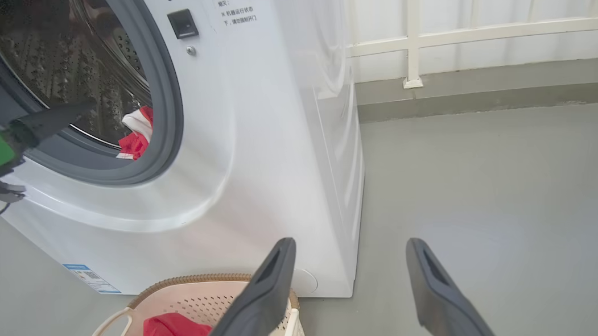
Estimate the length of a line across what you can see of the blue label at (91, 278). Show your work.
Real size ≈ 9.9 cm
Endpoints: (71, 263), (112, 294)
Size in pixels = √((112 − 71)² + (294 − 263)²) = 51 px
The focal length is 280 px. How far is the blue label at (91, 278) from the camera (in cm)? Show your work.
Depth = focal length × real size / size in pixels = 280 × 9.9 / 51 = 54.4 cm
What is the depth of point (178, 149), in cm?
31.9
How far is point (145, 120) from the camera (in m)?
0.32
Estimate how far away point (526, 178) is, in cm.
65.0
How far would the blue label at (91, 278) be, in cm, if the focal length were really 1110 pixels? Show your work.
Depth = focal length × real size / size in pixels = 1110 × 9.9 / 51 = 215.5 cm
